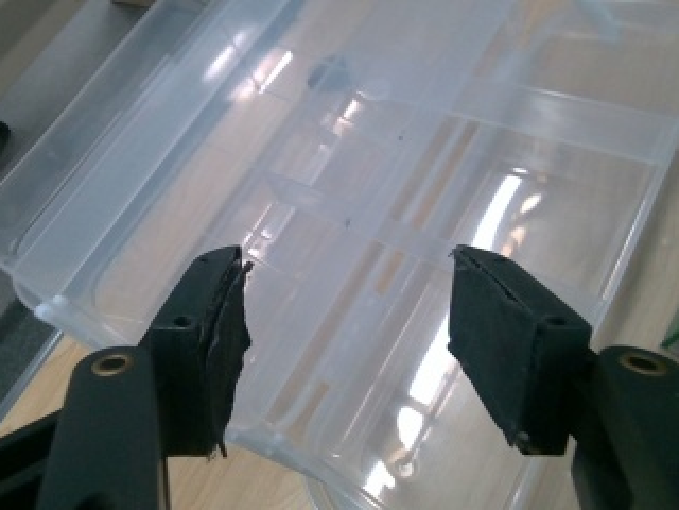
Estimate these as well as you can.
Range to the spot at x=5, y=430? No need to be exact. I'd estimate 0.36 metres.
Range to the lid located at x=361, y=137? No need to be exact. I'd estimate 0.41 metres.
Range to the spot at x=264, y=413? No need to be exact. I'd estimate 0.32 metres.
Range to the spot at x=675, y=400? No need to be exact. I'd estimate 0.06 metres.
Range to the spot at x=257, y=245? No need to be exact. I'd estimate 0.38 metres.
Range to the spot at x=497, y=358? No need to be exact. I'd estimate 0.09 metres.
